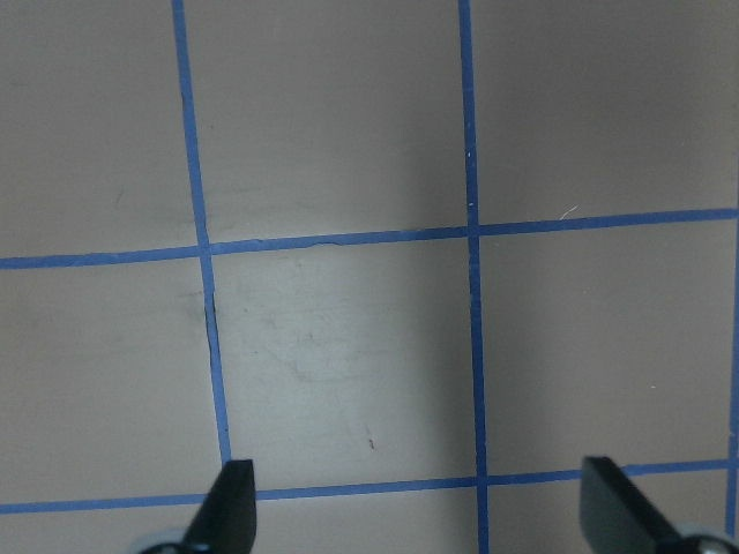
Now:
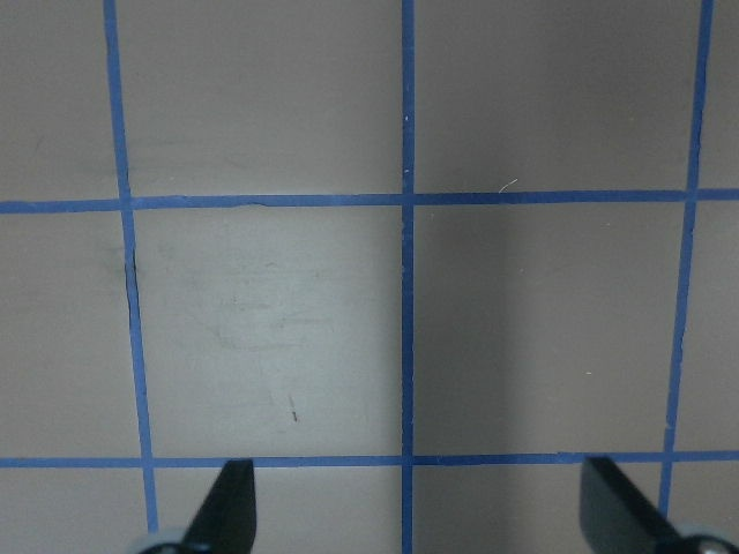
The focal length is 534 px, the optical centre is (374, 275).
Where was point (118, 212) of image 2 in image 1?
[197, 259]
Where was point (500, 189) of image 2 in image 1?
[561, 217]
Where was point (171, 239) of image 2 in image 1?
[248, 281]
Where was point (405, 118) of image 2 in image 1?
[468, 154]
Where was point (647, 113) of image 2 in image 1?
[697, 137]
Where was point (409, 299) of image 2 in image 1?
[478, 326]
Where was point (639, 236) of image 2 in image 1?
[695, 253]
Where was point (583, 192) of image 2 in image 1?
[640, 215]
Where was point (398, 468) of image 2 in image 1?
[474, 489]
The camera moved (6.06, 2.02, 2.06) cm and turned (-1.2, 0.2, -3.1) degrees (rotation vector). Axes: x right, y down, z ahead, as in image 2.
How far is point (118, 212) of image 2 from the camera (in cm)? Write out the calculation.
In image 1: (197, 259)
Lens distortion: small
Without the rotation = (197, 259) rotated by (1.2, -0.2, 3.1) degrees = (196, 238)
Parallax in x = 196 - 118 = 78 px
Pixels from centre = 196 - 374 = -178 px
Depth = (focal length * move right - pixels from centre * move ahead) / parallax = (534 * 6.06 - (-178) * 2.06) / 78 = (3236.04 - (-366.68)) / 78 = 3602.72 / 78 = 46.2 cm
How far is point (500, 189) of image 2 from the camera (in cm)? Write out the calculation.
In image 1: (561, 217)
Lens distortion: small
Without the rotation = (561, 217) rotated by (1.2, -0.2, 3.1) degrees = (563, 216)
Parallax in x = 563 - 500 = 63 px
Pixels from centre = 563 - 374 = 189 px
Depth = (focal length * move right - pixels from centre * move ahead) / parallax = (534 * 6.06 - 189 * 2.06) / 63 = (3236.04 - 389.34) / 63 = 2846.7 / 63 = 45.2 cm
